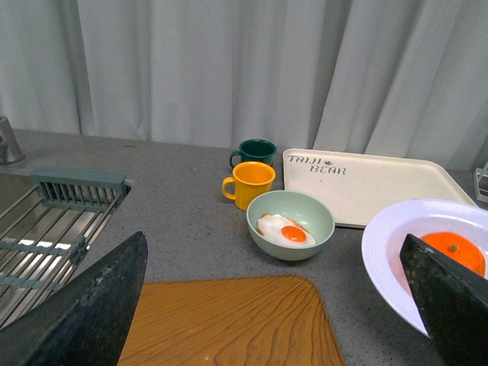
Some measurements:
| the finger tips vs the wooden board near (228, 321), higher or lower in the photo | higher |
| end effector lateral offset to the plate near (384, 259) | right 15.7cm |
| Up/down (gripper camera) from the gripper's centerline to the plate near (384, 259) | down |
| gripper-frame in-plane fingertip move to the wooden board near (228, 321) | left 2.8cm / down 25.4cm |
